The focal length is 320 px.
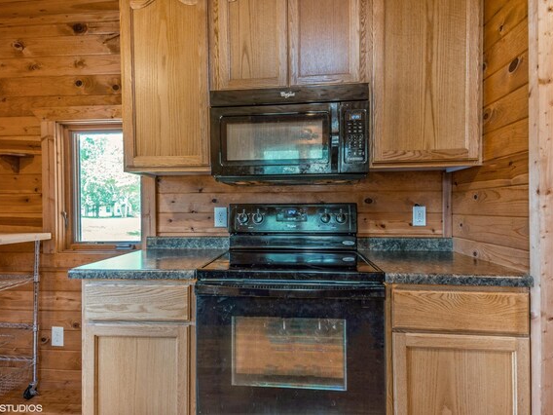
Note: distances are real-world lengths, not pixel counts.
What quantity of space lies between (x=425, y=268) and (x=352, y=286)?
34 cm

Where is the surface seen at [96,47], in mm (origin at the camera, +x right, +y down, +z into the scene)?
(-1211, -1080, 2122)

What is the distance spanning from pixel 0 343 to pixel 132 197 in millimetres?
1309

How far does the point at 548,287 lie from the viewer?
1.13m

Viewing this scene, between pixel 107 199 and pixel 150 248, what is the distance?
0.59 metres

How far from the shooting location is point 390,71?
4.89 feet

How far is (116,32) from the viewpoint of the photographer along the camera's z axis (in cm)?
211

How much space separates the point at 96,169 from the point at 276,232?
4.71 feet

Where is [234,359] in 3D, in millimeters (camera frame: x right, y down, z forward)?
(-171, 615, 1270)

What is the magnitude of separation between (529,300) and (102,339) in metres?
1.69

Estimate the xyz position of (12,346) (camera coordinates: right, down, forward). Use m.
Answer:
(-1.83, 0.96, 2.17)

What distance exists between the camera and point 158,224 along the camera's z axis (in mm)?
1959

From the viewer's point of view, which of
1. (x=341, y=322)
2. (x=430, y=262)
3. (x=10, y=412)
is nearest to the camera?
(x=341, y=322)

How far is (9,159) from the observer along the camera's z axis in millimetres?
2169

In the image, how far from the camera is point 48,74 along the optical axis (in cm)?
215

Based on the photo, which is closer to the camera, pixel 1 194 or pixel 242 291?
pixel 242 291

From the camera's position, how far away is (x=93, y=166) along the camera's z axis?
2.23m

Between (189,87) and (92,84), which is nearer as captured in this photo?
(189,87)

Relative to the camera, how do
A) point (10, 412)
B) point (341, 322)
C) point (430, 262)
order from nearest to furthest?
point (341, 322) → point (430, 262) → point (10, 412)

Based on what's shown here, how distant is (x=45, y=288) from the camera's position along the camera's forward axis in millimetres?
2155

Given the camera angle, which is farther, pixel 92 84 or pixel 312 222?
pixel 92 84

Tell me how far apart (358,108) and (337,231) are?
2.04 ft

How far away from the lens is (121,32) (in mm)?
1621
